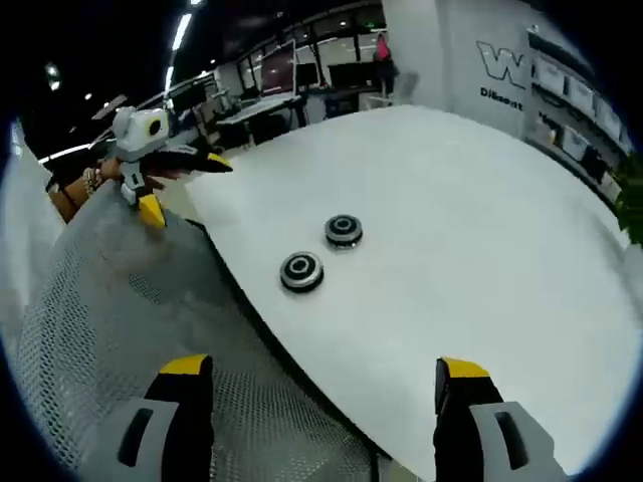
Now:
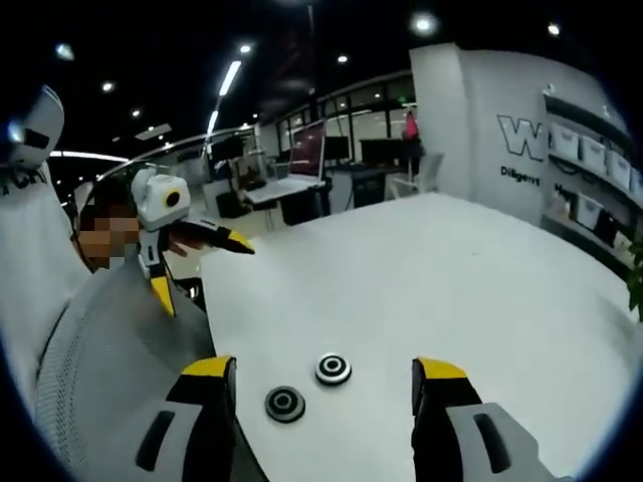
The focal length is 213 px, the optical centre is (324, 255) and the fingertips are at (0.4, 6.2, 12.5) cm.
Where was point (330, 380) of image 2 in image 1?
[342, 239]
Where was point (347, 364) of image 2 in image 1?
[357, 225]
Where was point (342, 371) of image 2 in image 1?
[353, 229]
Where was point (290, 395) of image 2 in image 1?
[307, 258]
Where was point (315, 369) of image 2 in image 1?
[326, 232]
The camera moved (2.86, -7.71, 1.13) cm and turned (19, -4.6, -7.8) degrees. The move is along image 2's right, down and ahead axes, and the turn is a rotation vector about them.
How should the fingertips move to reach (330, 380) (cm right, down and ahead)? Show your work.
Match in image 1: (342, 239)
Lens distortion: too large to triangulate
Estimated depth: about 20.7 cm
Right of the camera: about 0.6 cm
Down from the camera: about 13.8 cm
Offset = (right, down, depth) - fingertips = (0.6, 13.8, 20.7) - (0.4, 6.2, 12.5) = (0.2, 7.6, 8.2) cm
Between the fingers? no
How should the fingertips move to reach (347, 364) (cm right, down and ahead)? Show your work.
Match in image 1: (357, 225)
Lens distortion: too large to triangulate
Estimated depth: about 22.1 cm
Right of the camera: about 2.6 cm
Down from the camera: about 12.5 cm
Offset = (right, down, depth) - fingertips = (2.6, 12.5, 22.1) - (0.4, 6.2, 12.5) = (2.2, 6.3, 9.6) cm
Between the fingers? no
